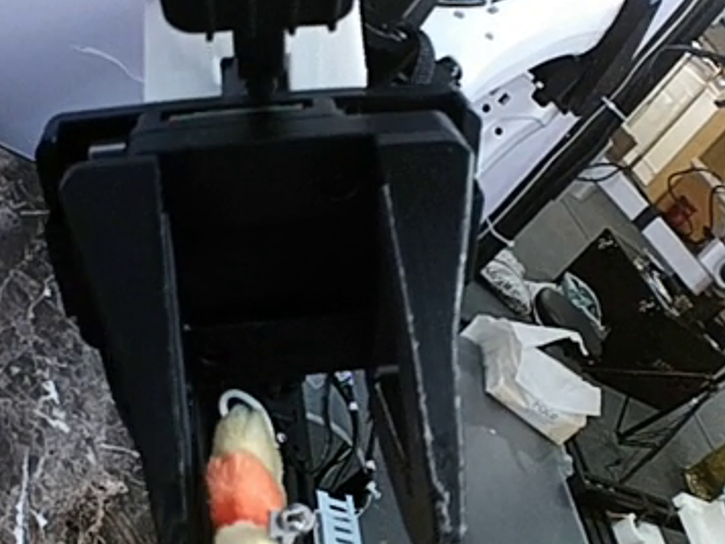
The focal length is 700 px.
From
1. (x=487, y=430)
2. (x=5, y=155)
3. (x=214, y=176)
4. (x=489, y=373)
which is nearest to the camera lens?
(x=214, y=176)

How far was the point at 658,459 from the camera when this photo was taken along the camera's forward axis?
3.347 metres

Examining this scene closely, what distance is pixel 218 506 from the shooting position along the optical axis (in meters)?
0.095

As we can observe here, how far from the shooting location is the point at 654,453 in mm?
3207

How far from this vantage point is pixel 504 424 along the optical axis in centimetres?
84.2

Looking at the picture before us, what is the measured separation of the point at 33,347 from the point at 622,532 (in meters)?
0.746

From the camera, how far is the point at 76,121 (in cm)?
14.7

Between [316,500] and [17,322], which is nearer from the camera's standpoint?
[17,322]

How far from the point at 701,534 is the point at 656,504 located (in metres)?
0.094

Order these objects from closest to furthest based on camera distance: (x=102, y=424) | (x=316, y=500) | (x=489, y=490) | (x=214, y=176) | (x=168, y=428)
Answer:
(x=168, y=428) → (x=214, y=176) → (x=102, y=424) → (x=316, y=500) → (x=489, y=490)

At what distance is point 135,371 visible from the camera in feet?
0.346

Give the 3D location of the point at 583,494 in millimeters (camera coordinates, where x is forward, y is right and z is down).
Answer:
(838, 289, 279)

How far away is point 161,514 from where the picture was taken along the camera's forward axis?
9.5 centimetres

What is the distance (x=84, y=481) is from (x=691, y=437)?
3.905 m

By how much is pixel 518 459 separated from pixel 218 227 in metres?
0.735

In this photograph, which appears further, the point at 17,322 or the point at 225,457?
the point at 17,322

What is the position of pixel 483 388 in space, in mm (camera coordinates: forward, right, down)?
(875, 156, 146)

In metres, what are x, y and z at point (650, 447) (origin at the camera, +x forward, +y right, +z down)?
(3.173, 1.431, 0.839)

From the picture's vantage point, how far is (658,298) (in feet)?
11.141

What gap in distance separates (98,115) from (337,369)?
0.085m

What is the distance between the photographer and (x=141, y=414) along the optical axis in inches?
4.02

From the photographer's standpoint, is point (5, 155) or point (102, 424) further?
point (5, 155)

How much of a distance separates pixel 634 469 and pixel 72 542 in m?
3.154
